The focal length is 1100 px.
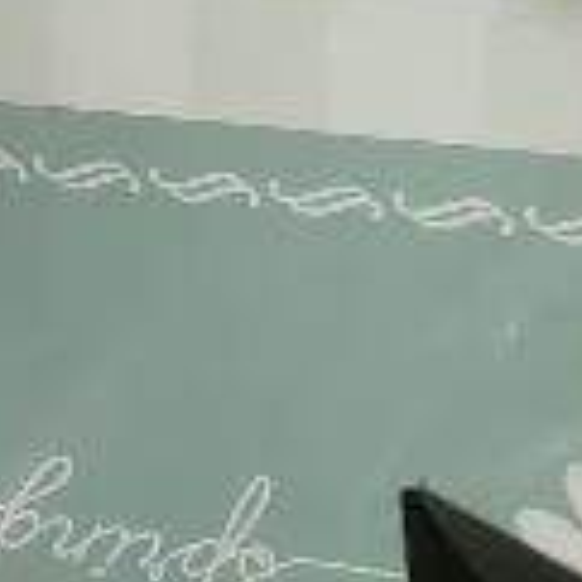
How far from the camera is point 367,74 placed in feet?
1.010

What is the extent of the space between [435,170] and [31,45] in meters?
0.122

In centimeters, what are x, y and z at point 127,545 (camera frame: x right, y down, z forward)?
(-5.5, 8.5, 36.4)

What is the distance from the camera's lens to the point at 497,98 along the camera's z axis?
0.305 m

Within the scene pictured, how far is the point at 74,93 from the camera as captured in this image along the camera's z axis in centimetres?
32.1

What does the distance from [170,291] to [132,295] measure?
13 millimetres

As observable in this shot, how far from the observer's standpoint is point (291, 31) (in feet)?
1.008

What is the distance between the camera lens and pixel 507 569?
0.522ft

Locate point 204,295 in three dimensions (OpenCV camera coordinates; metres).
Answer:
(-0.026, 0.001, 0.335)

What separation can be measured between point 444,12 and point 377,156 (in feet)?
0.139

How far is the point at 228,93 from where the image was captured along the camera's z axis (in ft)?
1.034

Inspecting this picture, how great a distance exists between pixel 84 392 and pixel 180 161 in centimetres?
8.3

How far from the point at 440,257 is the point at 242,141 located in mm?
65

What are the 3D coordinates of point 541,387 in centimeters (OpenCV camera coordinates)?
(7.2, 2.8, 32.6)

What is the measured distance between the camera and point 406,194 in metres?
0.316

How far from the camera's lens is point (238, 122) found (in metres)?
0.317

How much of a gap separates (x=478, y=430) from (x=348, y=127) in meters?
0.098

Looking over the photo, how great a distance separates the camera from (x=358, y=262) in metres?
0.324
